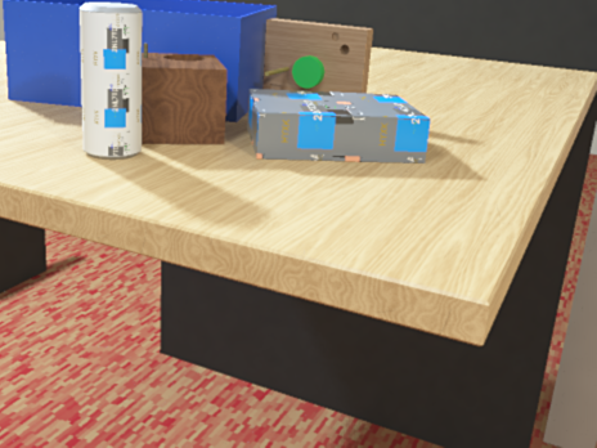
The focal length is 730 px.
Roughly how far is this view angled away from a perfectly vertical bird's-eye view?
About 70 deg
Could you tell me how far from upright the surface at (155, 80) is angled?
About 0 deg
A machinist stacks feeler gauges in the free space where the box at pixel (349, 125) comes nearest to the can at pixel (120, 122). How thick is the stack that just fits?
About 11 cm
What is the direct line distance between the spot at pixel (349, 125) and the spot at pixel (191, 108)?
About 16 cm
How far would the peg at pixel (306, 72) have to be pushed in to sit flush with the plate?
About 1 cm
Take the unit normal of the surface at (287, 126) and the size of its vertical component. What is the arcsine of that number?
About 0 deg
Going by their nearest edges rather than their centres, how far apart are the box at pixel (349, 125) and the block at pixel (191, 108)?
About 3 cm
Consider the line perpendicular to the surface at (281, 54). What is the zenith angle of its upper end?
About 90 deg
